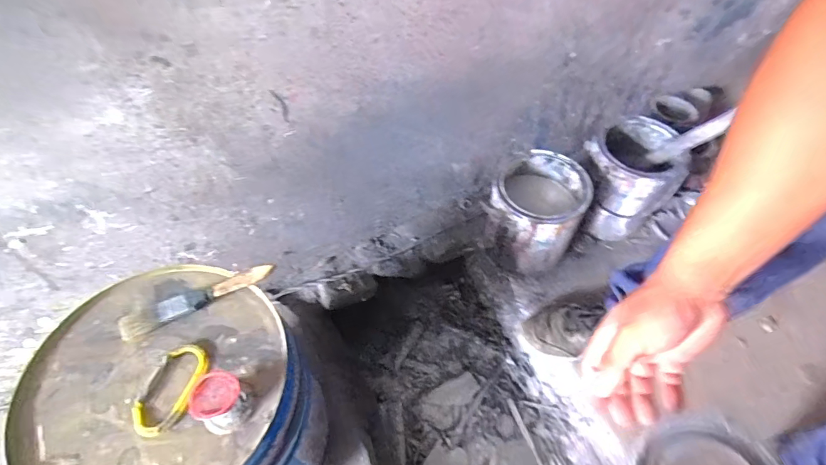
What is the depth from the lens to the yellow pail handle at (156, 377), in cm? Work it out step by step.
Edge pixels: (199, 345), (140, 436)
Physical size across the line of sight ≈ 10.6 cm
Apparent size = sqrt((199 - 140)^2 + (436 - 345)^2) = 108 px
Focal length ≈ 430 px
Depth = focal length * physical size / apparent size = 430 * 10.6 / 108 = 42.2 cm
